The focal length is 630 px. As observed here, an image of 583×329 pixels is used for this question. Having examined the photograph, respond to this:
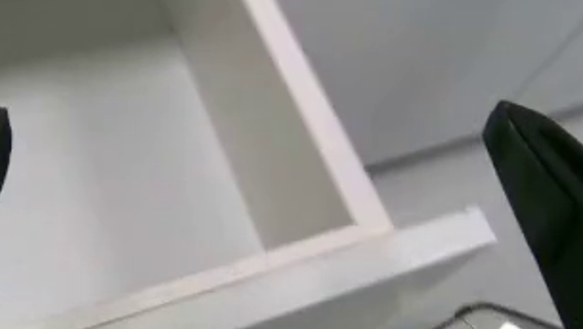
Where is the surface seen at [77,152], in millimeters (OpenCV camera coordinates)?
(-159, -9, 449)

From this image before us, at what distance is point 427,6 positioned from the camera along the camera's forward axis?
54.5 centimetres

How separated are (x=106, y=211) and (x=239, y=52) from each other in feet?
0.480

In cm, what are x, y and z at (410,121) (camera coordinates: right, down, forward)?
(13.1, -4.8, 73.7)

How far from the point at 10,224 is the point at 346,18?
0.983 feet

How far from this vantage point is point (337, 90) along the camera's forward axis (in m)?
0.604

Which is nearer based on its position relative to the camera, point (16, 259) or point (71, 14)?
point (16, 259)

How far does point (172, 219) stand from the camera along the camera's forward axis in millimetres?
442

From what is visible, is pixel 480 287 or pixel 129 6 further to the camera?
pixel 480 287

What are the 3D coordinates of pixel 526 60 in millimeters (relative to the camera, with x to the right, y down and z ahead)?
(256, -115, 734)

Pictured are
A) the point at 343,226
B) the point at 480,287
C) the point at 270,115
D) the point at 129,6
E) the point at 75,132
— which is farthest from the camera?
the point at 480,287

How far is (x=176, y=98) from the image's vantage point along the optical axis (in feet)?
1.611

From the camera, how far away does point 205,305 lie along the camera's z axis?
243mm

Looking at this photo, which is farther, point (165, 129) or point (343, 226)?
point (165, 129)

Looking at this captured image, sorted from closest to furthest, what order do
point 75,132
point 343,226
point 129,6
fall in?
point 343,226 → point 75,132 → point 129,6

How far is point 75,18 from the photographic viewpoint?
0.504 meters

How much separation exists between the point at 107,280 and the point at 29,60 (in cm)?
19.3

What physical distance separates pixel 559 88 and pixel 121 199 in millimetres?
644

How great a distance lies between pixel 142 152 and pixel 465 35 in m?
0.332

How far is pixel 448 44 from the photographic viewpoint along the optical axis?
620mm

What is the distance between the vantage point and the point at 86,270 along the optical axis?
40.9cm

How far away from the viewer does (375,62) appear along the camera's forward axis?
588 millimetres

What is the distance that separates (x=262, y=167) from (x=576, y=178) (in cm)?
31.4
